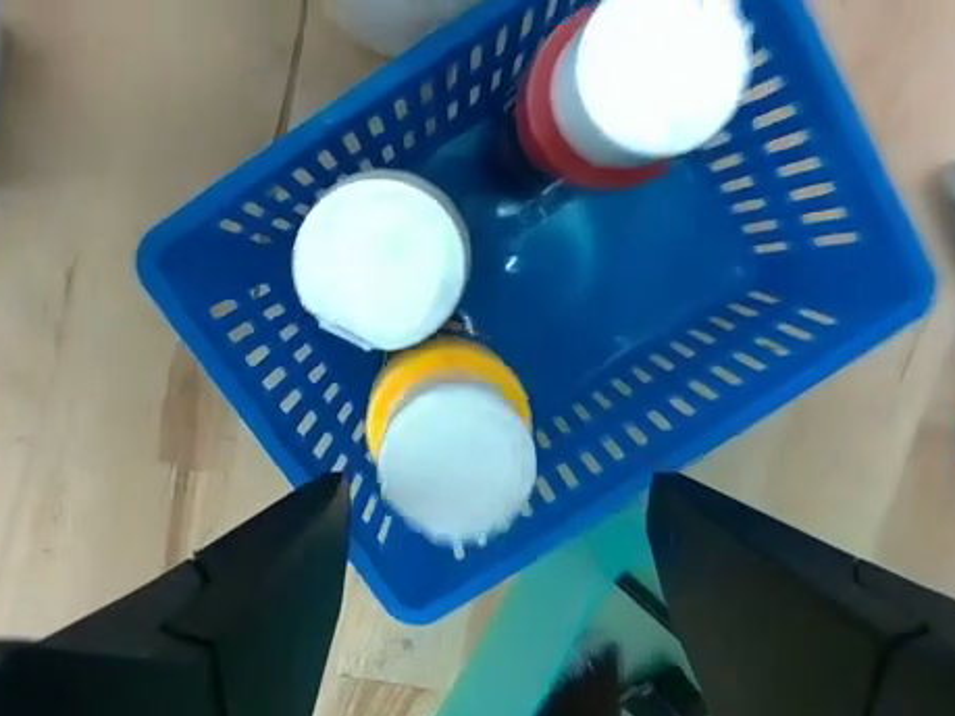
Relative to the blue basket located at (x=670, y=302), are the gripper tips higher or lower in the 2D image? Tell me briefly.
The gripper tips are lower in the 2D image.
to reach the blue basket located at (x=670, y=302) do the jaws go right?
Yes
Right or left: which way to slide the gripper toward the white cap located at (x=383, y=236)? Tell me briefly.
Left, I think.
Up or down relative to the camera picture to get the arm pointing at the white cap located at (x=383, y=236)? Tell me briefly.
Up from the camera's view.
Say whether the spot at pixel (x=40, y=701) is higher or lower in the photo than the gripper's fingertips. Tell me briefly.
In the photo, the spot at pixel (x=40, y=701) appears lower than the gripper's fingertips.
